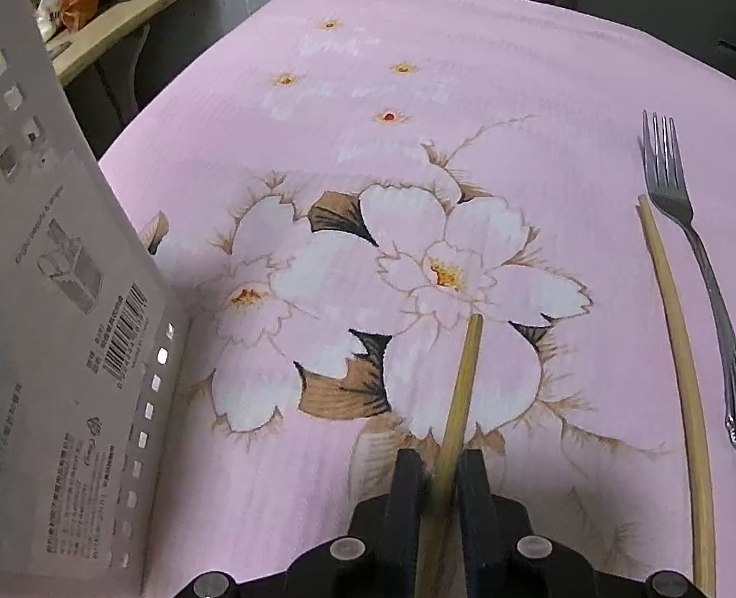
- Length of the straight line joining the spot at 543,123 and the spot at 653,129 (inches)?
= 2.5
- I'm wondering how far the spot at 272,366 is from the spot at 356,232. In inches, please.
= 2.4
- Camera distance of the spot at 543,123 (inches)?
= 7.9
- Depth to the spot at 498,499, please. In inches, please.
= 3.5
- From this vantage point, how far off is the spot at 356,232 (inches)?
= 6.7
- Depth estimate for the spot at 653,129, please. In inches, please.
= 7.5
